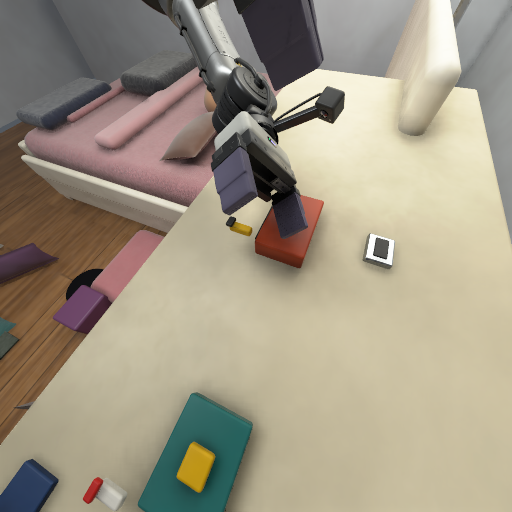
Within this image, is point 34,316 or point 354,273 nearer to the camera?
point 354,273

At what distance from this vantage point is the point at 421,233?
1.119ft

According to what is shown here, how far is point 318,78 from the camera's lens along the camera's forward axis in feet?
2.142

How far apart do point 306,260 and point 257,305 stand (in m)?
0.103

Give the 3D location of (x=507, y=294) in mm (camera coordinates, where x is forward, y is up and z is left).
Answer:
(286, -53, -344)

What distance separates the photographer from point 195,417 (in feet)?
0.688

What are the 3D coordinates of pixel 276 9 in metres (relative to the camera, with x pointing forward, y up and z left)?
(0.133, 0.158, -0.013)

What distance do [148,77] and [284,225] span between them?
1.883m

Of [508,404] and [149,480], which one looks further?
[508,404]

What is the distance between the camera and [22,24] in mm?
2350

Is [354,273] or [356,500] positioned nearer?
[356,500]

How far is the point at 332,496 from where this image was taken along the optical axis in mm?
193

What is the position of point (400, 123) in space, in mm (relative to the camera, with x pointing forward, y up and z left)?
(491, 312, -341)

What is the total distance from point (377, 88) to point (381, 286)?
641 mm

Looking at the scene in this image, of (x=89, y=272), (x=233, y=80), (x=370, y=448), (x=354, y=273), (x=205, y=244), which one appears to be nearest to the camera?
(x=370, y=448)

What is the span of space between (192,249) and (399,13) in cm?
222.5

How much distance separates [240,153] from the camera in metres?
0.193

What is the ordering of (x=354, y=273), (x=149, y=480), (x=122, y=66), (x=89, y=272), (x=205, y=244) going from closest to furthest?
(x=149, y=480) < (x=354, y=273) < (x=205, y=244) < (x=89, y=272) < (x=122, y=66)

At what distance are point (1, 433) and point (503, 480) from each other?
1768 millimetres

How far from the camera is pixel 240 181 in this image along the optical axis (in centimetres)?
19.0

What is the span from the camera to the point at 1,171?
6.639 feet

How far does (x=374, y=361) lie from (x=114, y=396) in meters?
0.304

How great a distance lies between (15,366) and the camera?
1.140 meters
